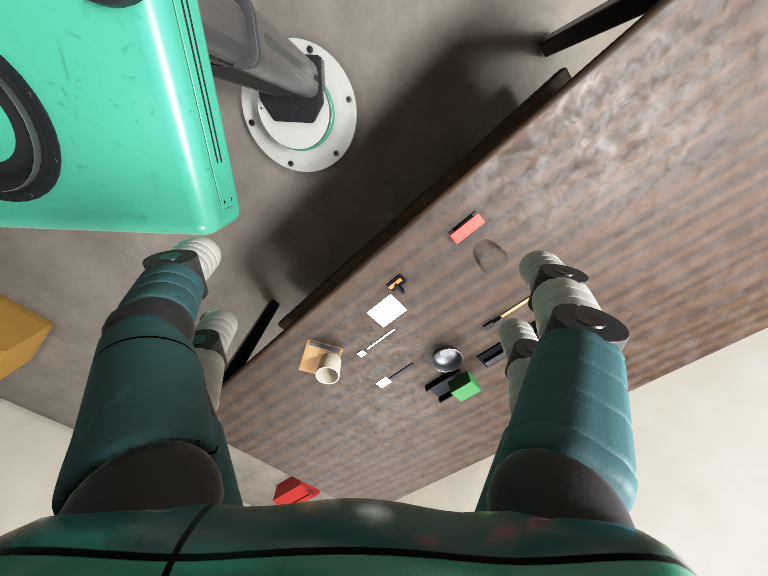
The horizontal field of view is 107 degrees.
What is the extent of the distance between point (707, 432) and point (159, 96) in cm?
264.6

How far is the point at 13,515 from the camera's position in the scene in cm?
184.6

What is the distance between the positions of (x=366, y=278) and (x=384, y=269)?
5.4 cm

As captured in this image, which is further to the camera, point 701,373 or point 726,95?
point 701,373

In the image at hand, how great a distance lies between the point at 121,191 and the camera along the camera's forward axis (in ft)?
0.88

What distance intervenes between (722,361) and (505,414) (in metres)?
1.84

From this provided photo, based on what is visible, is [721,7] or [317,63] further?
[317,63]

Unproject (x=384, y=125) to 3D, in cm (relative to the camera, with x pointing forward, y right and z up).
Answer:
(126.6, 0.2, 72.7)

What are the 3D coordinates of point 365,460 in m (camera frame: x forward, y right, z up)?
(1.144, -0.075, -0.697)

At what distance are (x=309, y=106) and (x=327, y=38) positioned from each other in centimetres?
29.1

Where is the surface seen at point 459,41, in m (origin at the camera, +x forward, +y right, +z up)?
(1.126, 0.300, 0.981)

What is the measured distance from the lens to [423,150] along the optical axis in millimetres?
1316

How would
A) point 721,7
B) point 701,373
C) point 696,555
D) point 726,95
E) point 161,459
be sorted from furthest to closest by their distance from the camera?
point 701,373, point 696,555, point 726,95, point 721,7, point 161,459

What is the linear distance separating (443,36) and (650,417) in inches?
96.93

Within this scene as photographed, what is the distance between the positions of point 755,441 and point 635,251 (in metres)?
1.76

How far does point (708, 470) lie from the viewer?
1524 mm

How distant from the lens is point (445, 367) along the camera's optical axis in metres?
0.86

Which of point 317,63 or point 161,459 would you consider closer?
point 161,459

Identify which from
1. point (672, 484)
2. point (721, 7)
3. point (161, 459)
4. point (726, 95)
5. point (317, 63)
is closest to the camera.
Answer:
point (161, 459)

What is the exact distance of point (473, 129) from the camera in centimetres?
127.6

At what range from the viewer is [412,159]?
1334 millimetres

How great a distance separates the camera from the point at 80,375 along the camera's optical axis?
200.2 cm

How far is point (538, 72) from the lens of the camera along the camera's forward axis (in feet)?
3.86
